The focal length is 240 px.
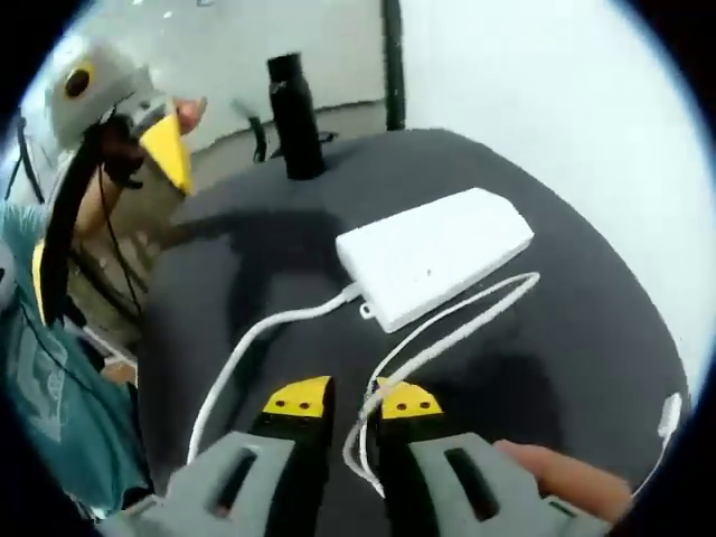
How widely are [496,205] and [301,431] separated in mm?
277

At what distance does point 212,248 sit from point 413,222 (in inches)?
10.22

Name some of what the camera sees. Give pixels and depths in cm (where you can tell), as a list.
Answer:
- white power strip [436,257]: 19.3 cm
- black bottle [293,118]: 29.1 cm
- cable [363,439]

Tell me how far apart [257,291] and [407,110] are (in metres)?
0.74

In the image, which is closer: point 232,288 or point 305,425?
point 305,425

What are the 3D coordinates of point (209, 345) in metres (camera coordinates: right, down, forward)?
(-0.141, 0.073, 0.186)

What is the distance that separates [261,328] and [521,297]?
24.4cm

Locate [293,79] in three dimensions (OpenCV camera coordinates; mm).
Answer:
(-89, -268, 247)

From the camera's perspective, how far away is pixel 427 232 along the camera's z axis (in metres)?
0.21

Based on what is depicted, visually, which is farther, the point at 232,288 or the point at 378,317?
the point at 232,288

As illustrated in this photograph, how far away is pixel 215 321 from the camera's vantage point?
0.669 feet

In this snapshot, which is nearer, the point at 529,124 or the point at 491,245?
the point at 491,245

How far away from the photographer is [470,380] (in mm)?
151

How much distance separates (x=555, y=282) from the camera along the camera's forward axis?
0.20 metres

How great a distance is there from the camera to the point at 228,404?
149mm

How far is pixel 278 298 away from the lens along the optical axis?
21.9cm

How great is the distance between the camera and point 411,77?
21.03 inches

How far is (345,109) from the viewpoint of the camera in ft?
2.10
